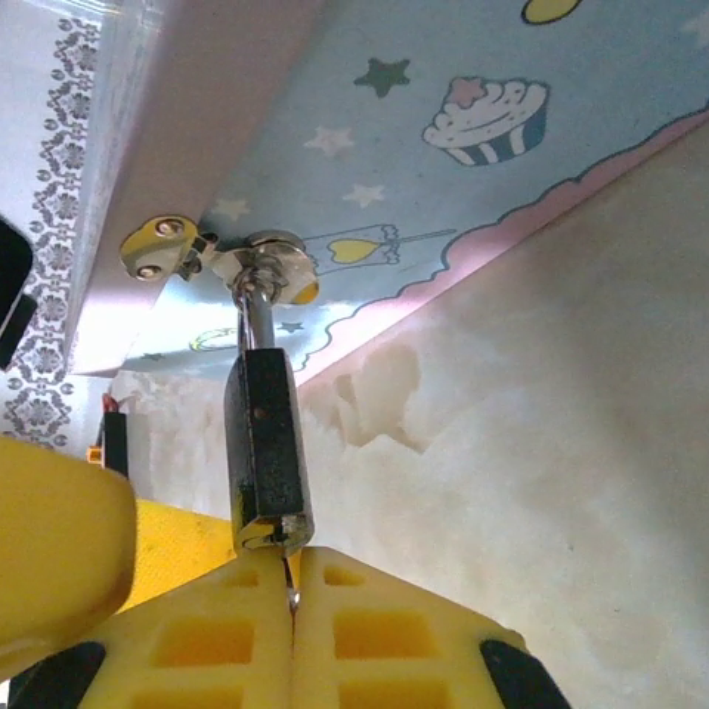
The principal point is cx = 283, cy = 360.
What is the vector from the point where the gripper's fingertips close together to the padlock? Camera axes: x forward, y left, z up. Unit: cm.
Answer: -0.2, 0.4, 2.2
